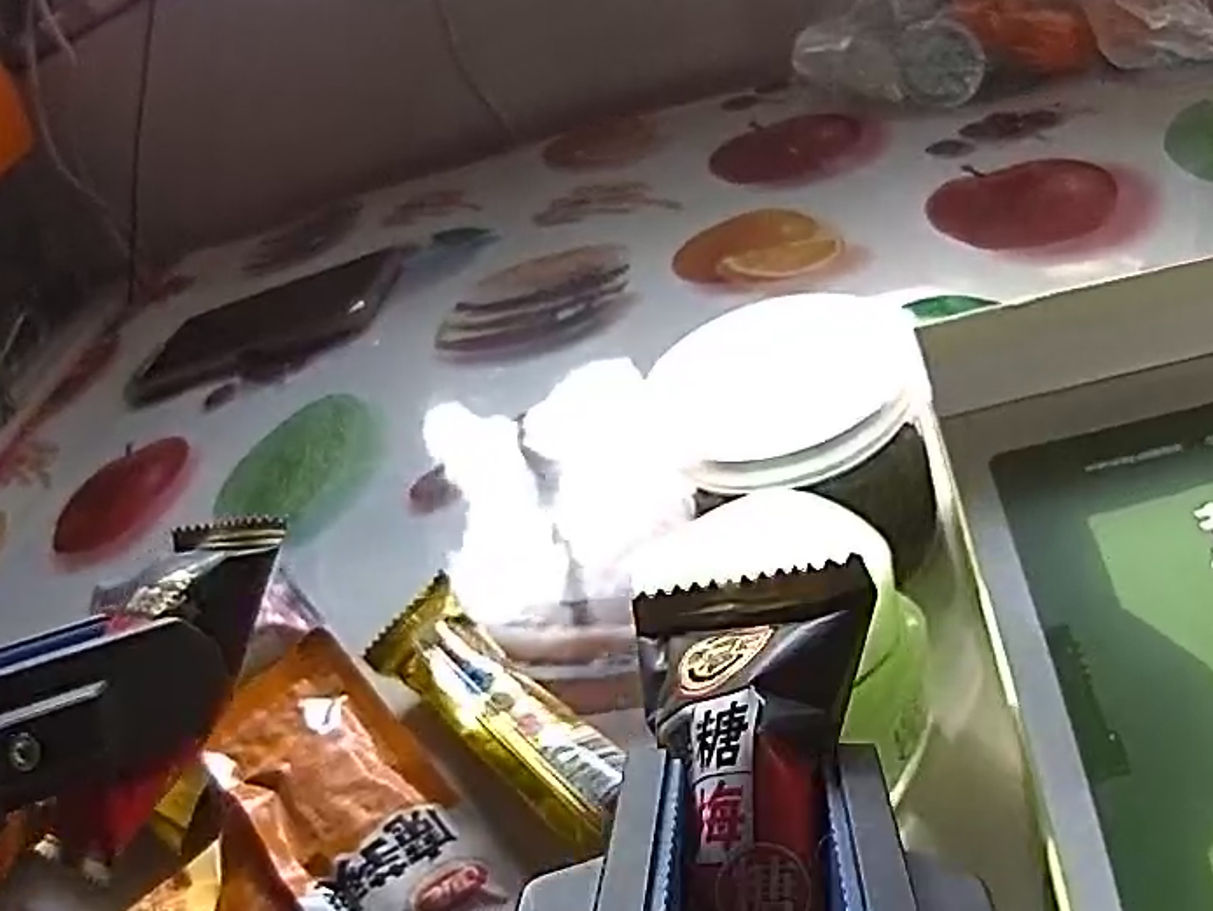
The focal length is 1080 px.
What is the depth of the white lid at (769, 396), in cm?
26.6
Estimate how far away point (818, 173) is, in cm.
50.4
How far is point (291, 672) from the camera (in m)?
0.301
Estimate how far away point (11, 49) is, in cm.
65.3
